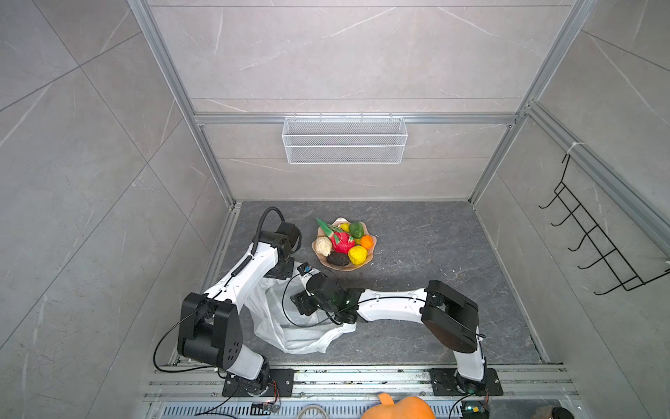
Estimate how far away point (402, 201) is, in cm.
121.9
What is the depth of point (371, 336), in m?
0.84
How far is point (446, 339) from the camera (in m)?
0.50
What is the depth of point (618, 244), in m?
0.63
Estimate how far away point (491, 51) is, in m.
0.78
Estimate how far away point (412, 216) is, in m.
1.18
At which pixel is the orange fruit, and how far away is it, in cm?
(367, 241), 97.1 cm
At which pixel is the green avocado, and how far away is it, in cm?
(356, 228), 98.8 cm
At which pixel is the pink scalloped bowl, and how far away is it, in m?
(342, 220), 1.067 m
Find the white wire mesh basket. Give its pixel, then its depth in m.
(304, 144), 0.952 m
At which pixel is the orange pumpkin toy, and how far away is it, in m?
(407, 407), 0.651 m
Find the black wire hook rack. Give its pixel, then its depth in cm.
(628, 278), 59.4 cm
